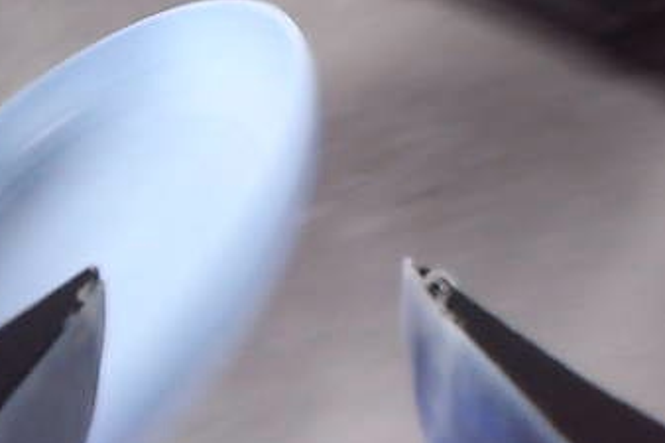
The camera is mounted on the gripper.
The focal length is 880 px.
Would someone who claims the blue plate at column 119, row 184 lies right of the image centre be mistaken?
yes

To tow the blue plate at column 119, row 184 toward the nearer side edge of the picture, do you pull it left?
yes

